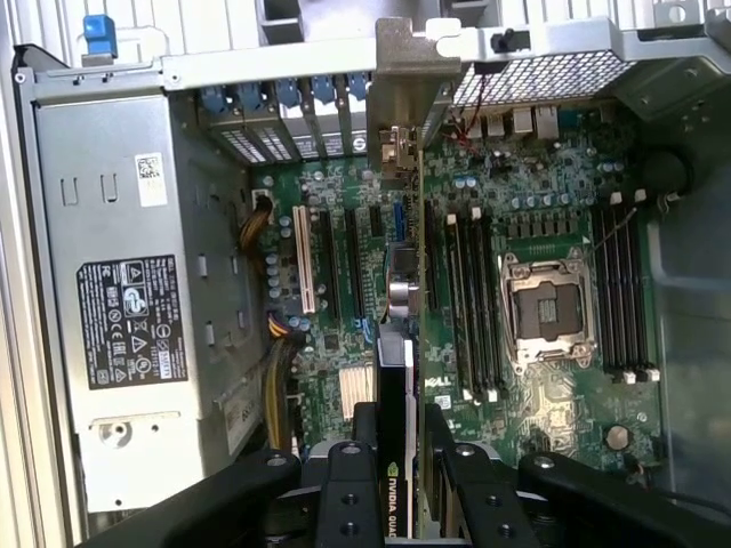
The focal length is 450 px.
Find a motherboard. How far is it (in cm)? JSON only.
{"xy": [537, 336], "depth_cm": 37.4}
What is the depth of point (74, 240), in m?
0.225
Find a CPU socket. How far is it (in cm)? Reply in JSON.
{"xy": [546, 293], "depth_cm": 37.3}
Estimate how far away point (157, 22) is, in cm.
38.3
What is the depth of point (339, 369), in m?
0.371
